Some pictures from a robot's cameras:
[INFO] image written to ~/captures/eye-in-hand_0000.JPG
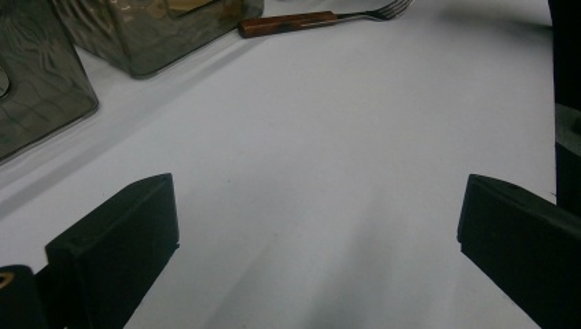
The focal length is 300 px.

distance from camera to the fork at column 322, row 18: 11.1 in.
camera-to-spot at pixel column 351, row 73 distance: 9.6 in.
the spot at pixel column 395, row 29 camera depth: 12.0 in.
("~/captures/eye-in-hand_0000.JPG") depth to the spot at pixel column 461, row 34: 12.4 in.
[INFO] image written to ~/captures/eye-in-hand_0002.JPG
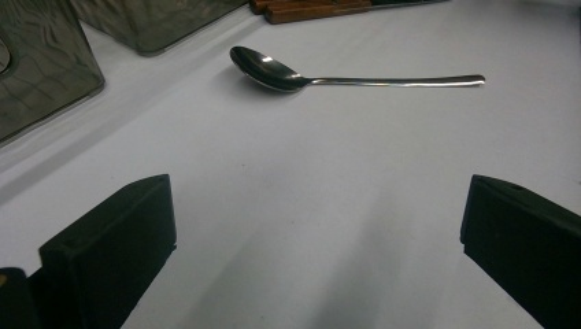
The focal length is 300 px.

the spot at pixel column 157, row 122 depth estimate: 6.5 in.
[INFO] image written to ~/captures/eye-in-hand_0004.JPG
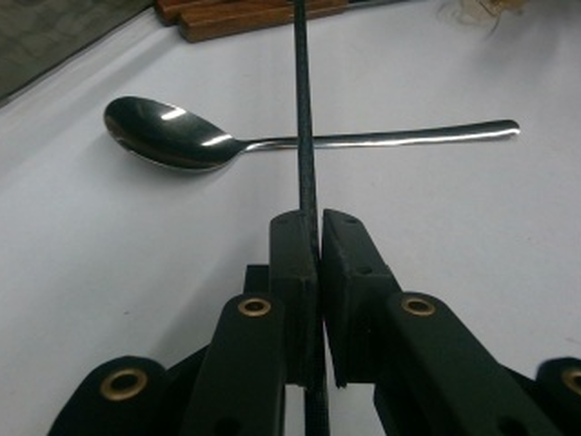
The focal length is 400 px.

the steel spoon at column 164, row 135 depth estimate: 5.7 in.
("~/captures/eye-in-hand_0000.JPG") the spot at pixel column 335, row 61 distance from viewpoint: 10.0 in.
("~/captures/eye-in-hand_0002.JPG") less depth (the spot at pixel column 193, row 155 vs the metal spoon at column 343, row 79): The spot at pixel column 193, row 155.
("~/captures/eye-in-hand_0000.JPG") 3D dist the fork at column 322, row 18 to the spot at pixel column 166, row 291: 10.3 in.
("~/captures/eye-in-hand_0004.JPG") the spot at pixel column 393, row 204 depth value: 6.4 in.
